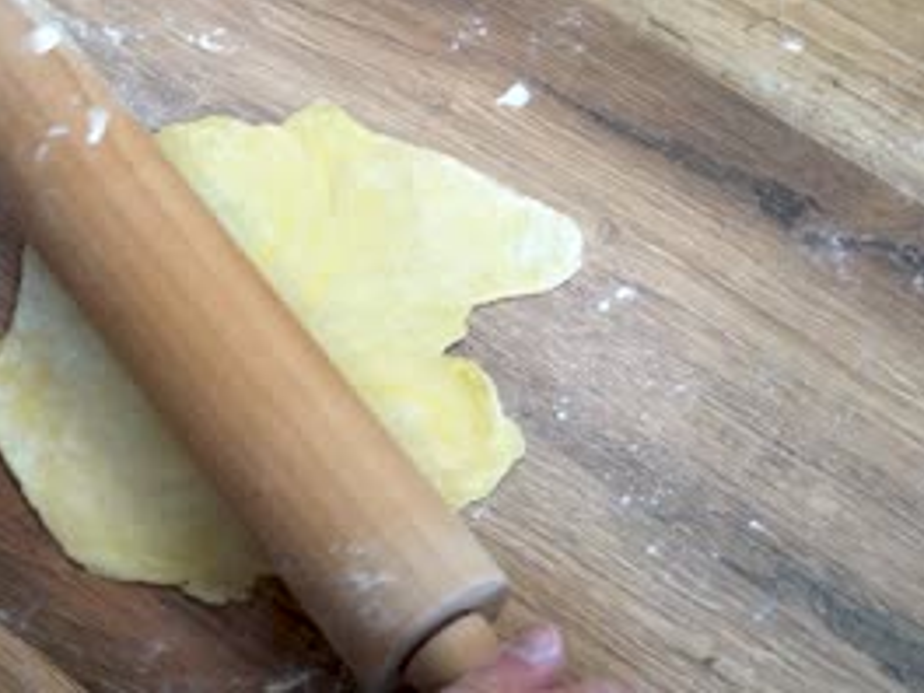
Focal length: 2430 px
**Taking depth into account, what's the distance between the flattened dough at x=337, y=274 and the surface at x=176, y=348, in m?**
0.093 meters

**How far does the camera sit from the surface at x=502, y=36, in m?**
0.889 meters

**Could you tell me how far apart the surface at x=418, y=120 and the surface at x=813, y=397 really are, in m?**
0.170 meters

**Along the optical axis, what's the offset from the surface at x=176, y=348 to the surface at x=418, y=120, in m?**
0.115 meters

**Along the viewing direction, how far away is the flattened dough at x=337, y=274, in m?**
0.834 meters

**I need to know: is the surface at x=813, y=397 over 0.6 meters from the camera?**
Yes

